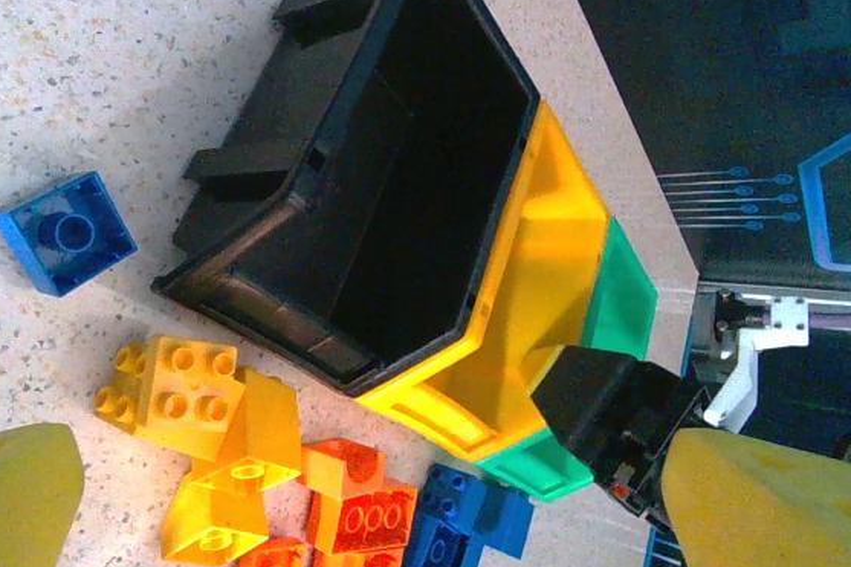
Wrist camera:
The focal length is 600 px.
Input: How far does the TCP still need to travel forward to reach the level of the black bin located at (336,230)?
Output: 21.4 cm
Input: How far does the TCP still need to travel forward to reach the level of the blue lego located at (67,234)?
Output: 11.1 cm
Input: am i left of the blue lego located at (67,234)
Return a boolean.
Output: false
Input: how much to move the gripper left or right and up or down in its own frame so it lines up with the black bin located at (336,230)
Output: left: 1.8 cm, down: 6.6 cm
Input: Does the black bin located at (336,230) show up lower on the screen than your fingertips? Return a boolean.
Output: false
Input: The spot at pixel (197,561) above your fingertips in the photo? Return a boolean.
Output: false
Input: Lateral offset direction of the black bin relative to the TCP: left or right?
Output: left
